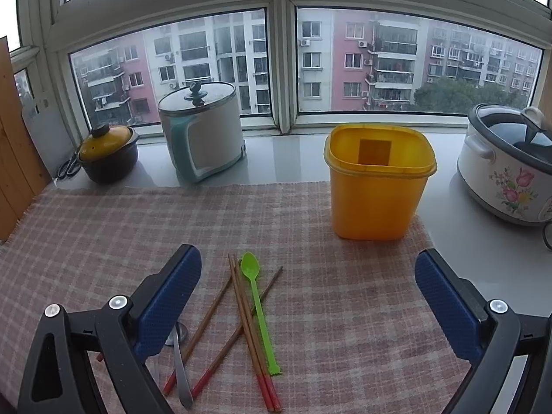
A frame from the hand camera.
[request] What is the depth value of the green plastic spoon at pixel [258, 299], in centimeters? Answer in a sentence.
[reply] Relative to the camera, the green plastic spoon at pixel [258, 299] sits at a depth of 30.4 centimeters.
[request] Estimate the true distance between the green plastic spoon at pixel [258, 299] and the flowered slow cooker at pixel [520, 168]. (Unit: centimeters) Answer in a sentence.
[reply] The direct distance between the green plastic spoon at pixel [258, 299] and the flowered slow cooker at pixel [520, 168] works out to 43.2 centimeters.
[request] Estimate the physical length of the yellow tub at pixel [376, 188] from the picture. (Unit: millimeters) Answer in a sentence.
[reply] The longest measurement of the yellow tub at pixel [376, 188] is around 174 millimeters.
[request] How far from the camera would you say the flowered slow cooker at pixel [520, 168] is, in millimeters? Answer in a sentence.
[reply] The flowered slow cooker at pixel [520, 168] lies at roughly 327 millimeters from the camera.
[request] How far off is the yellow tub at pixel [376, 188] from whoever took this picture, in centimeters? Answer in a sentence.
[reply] The yellow tub at pixel [376, 188] lies at roughly 31.7 centimeters from the camera.
